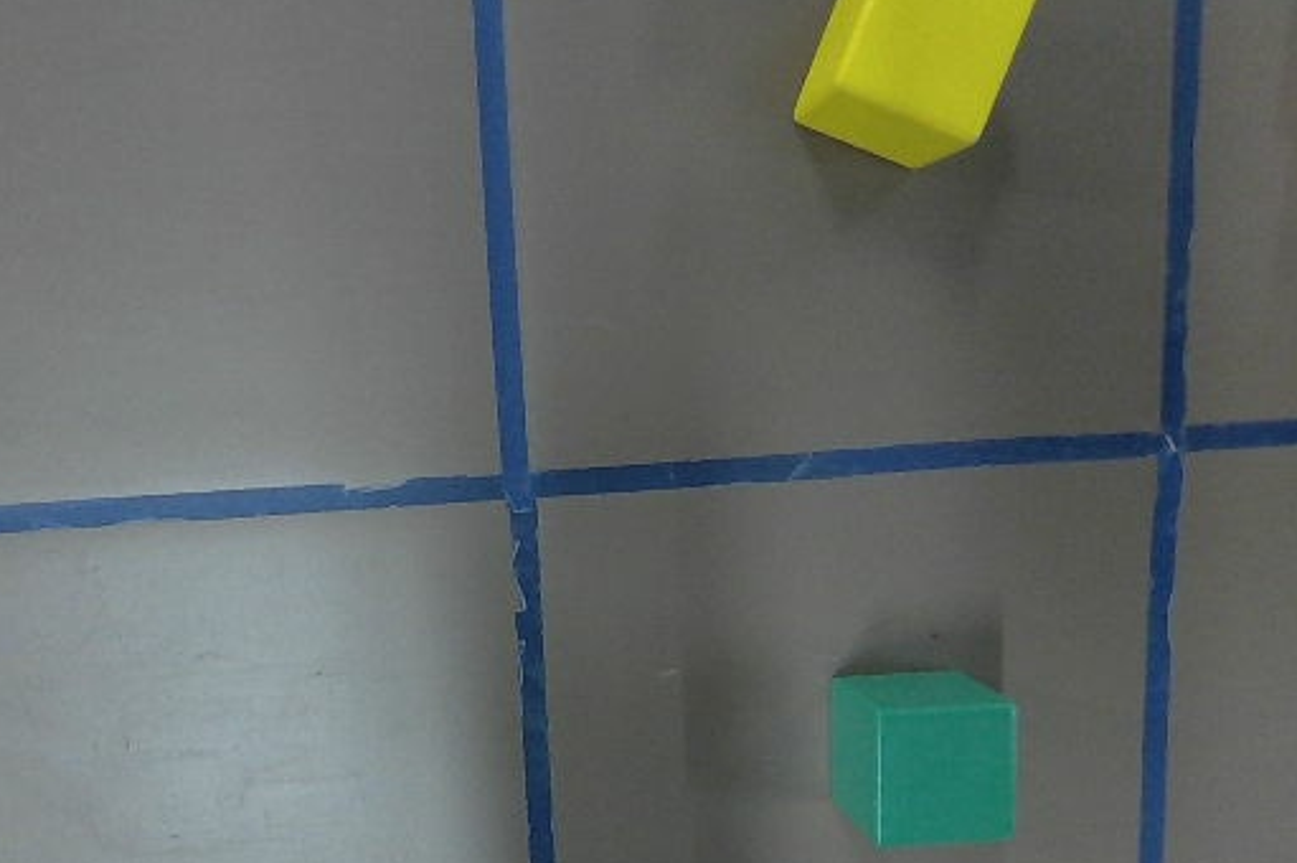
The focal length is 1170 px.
How far should the jaws open to grab the green block at (925, 744)? Give it in cm. about 6.2 cm
At what distance from the camera does the green block at (925, 744) appear? Give it in cm. about 40.0 cm
